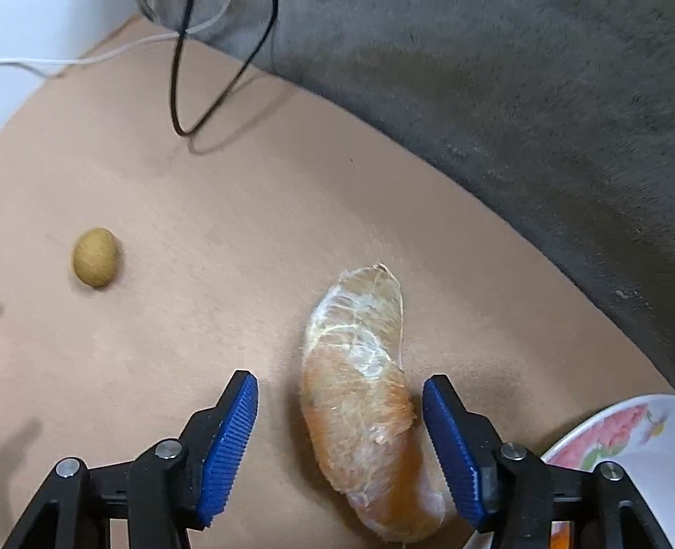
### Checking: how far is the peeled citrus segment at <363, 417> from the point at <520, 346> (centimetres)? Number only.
7.8

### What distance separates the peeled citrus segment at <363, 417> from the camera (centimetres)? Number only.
10.5

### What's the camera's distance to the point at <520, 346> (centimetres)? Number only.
13.6

